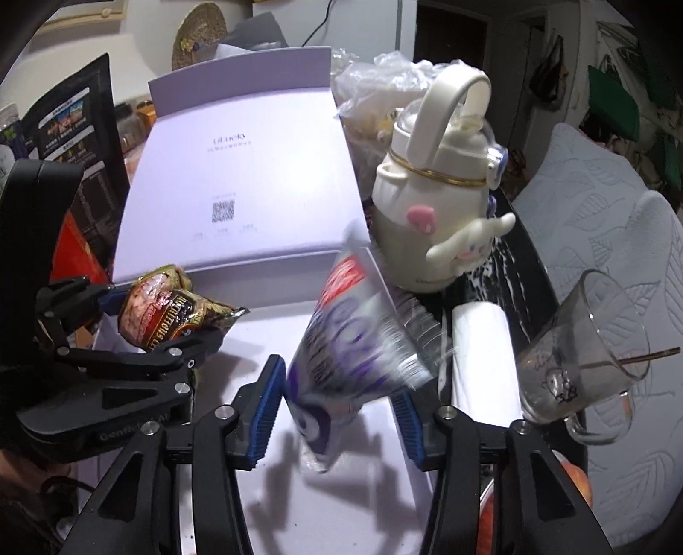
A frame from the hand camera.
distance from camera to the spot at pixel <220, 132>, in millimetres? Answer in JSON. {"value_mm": 213}
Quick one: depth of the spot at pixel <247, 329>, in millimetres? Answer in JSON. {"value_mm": 208}
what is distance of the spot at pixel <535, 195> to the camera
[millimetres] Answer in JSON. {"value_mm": 540}
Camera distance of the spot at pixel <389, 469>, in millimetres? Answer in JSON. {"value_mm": 142}
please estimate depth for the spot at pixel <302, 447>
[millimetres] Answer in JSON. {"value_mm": 152}
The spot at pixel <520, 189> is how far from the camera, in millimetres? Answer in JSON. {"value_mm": 1569}
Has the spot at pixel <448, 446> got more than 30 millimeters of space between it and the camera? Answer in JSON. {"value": true}
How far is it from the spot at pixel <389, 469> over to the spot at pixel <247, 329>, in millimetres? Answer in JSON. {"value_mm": 153}
